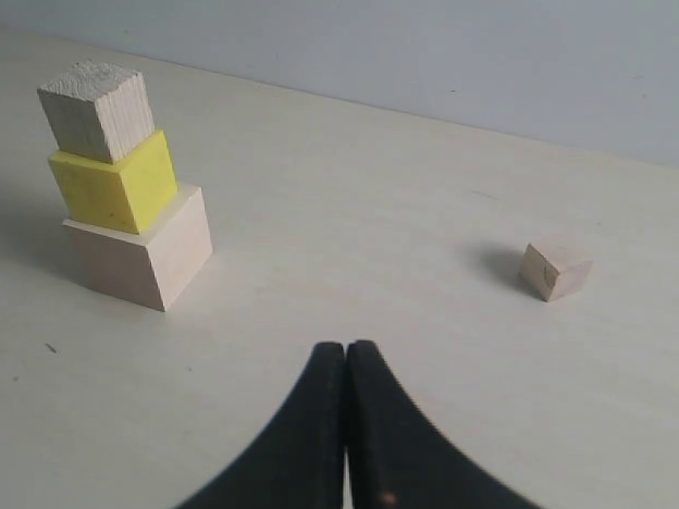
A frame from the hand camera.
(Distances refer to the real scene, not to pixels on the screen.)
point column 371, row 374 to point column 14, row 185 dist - 62.2 centimetres
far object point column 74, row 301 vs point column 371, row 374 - point column 74, row 301
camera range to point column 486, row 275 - 50.7 centimetres
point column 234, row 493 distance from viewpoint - 6.5 centimetres
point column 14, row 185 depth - 59.4 centimetres
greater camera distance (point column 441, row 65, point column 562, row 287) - point column 441, row 65
